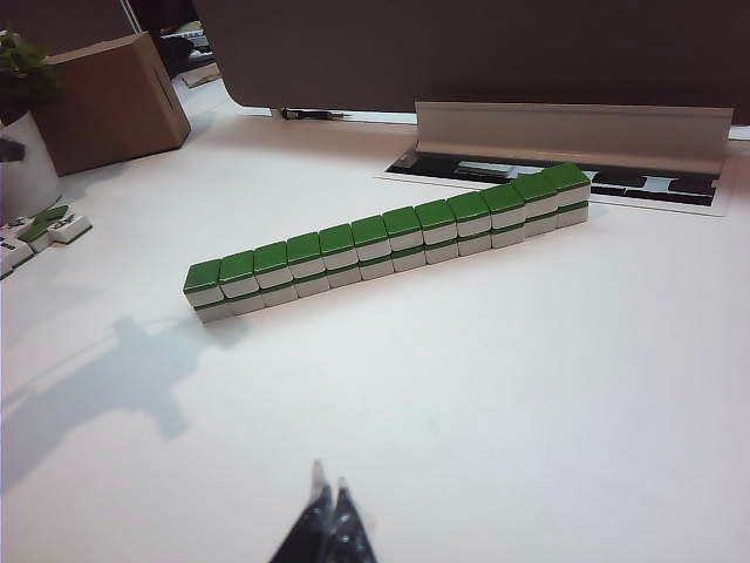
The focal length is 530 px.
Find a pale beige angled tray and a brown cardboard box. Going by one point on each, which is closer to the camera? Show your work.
Pale beige angled tray: pixel (568, 123), depth: about 61.5 cm
Brown cardboard box: pixel (111, 100), depth: about 86.0 cm
Comparison: 61.5 < 86.0
Answer: pale beige angled tray
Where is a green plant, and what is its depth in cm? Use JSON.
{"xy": [24, 73], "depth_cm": 75.5}
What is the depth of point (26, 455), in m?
0.434
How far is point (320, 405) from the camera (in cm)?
41.2
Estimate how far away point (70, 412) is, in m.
0.463
